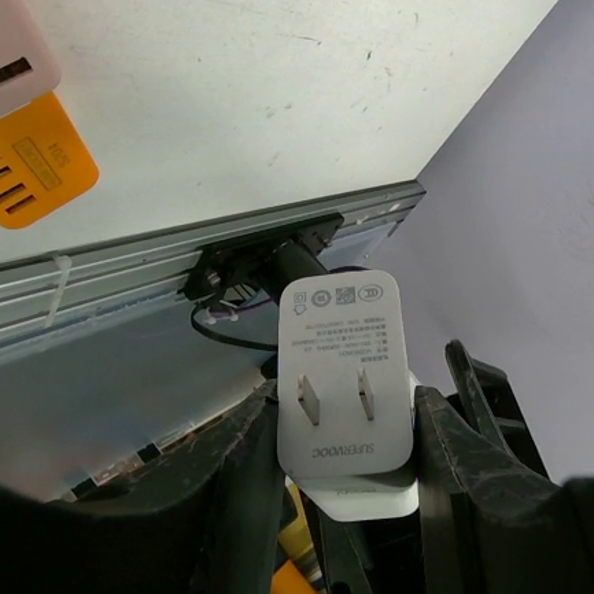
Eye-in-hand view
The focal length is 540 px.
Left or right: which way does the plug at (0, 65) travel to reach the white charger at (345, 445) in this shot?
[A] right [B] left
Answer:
[A]
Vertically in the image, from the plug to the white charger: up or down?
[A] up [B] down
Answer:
[B]
